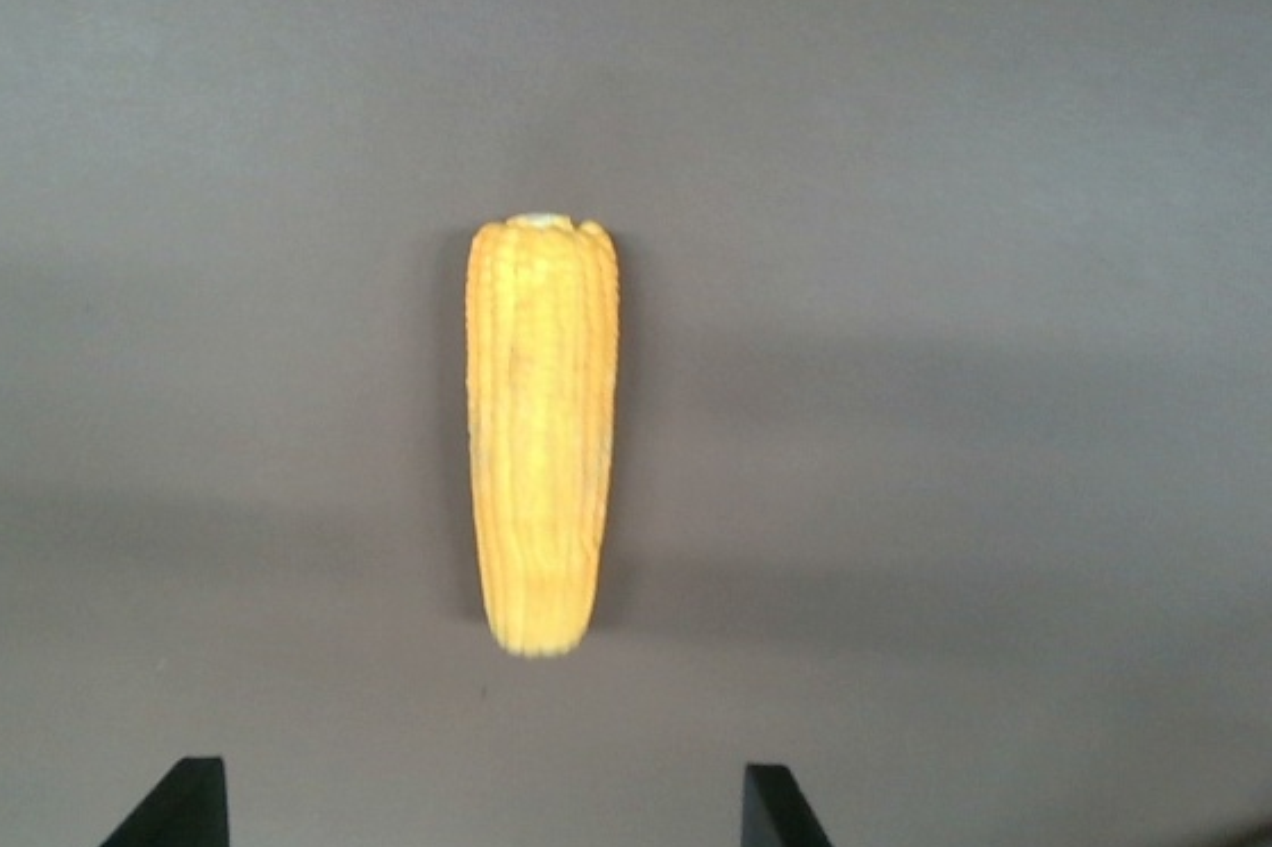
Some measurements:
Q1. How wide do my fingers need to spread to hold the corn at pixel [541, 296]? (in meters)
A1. About 0.047 meters.

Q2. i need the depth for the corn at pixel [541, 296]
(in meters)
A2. About 0.276 meters.

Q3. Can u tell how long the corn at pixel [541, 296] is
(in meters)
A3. About 0.154 meters.

